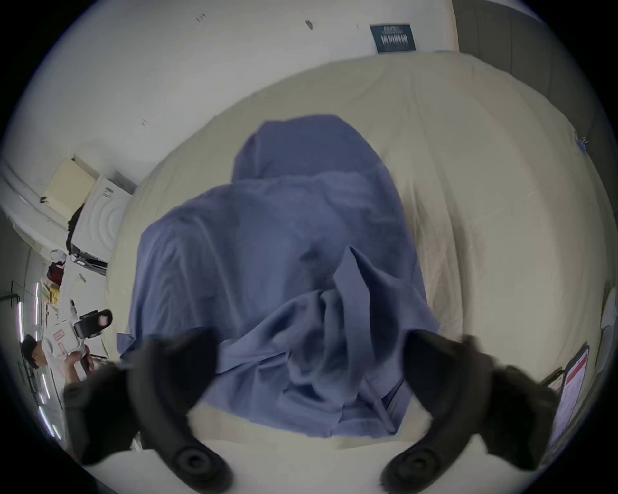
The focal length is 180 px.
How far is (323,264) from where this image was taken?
0.530 feet

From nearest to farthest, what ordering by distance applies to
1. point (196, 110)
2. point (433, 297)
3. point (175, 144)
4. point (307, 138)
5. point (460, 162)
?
point (433, 297), point (460, 162), point (307, 138), point (196, 110), point (175, 144)

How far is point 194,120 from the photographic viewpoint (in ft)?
2.194

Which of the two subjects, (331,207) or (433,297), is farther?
(331,207)

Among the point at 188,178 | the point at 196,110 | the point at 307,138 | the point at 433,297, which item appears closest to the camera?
the point at 433,297

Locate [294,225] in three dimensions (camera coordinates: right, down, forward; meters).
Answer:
(-0.014, -0.022, 0.186)

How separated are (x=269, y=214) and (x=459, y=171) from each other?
0.226 m

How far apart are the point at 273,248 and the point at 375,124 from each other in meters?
0.224

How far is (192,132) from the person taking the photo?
723mm

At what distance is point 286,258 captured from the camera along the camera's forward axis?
0.577 feet

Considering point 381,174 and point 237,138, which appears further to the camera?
point 237,138

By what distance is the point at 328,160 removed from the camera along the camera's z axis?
0.214 meters

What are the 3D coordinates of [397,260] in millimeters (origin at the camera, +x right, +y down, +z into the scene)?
(75, 11, 144)

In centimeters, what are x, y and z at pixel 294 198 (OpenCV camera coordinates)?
(-1.6, -5.4, 19.9)

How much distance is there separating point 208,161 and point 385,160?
1.330ft

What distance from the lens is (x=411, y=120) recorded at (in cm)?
19.3

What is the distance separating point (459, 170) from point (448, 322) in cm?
16.2

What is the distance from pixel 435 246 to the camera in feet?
0.460

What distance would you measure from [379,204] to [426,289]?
0.292 ft

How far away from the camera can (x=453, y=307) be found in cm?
11.8

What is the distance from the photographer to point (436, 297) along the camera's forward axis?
0.127 metres

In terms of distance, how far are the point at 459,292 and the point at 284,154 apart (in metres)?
0.276

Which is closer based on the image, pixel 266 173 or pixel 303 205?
pixel 303 205
